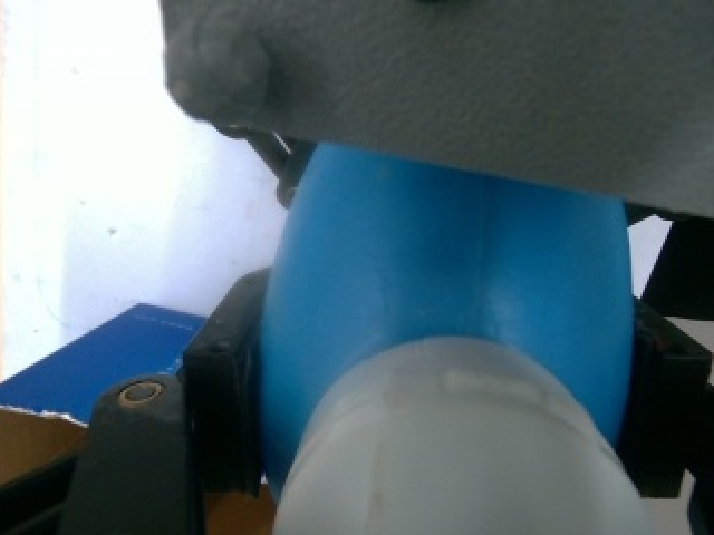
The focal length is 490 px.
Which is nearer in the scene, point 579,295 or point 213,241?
point 579,295

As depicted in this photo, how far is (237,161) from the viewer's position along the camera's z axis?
366mm

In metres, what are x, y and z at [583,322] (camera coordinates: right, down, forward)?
(0.035, 0.008, 0.073)

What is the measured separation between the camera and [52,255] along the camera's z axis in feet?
1.331

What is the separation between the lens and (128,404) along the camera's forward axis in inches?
2.69

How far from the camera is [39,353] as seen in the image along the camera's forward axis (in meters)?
0.434

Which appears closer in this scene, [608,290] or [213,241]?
[608,290]

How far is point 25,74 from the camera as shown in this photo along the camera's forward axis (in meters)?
0.366

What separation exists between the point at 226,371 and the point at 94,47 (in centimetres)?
37.2

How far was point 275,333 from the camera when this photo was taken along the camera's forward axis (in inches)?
3.12

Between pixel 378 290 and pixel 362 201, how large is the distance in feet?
0.048

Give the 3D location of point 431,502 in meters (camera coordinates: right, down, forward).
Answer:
(0.007, 0.023, 0.046)

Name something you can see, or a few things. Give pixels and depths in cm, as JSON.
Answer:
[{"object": "box", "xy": [88, 368], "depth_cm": 30.3}, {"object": "white cap", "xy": [456, 444], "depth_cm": 5.1}]

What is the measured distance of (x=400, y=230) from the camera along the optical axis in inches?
2.84

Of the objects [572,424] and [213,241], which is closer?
[572,424]

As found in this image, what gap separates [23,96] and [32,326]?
0.191 meters

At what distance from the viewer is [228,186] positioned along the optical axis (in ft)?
1.220

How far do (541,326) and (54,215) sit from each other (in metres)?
0.426
